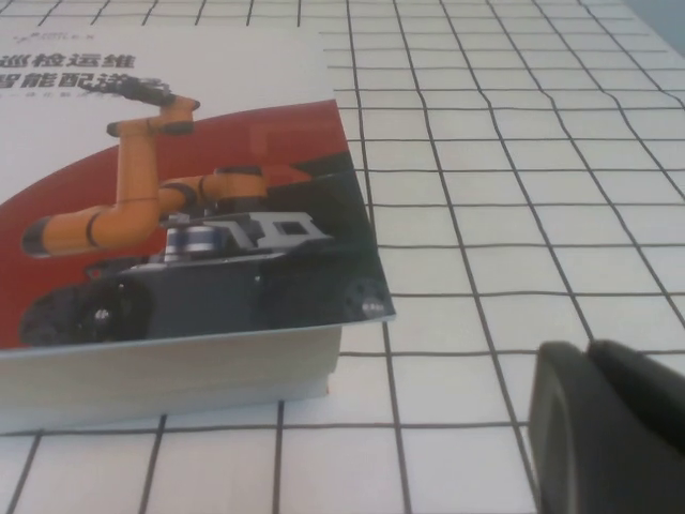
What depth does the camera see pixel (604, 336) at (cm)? Roughly 30.6 centimeters.
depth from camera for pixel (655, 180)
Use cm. Roughly 41.1 centimeters.
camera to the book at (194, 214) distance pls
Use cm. Roughly 27.5 centimeters.
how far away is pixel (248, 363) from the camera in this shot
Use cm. Roughly 25.0 centimeters.
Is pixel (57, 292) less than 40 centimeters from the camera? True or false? True.
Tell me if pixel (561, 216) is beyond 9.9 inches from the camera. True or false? True.
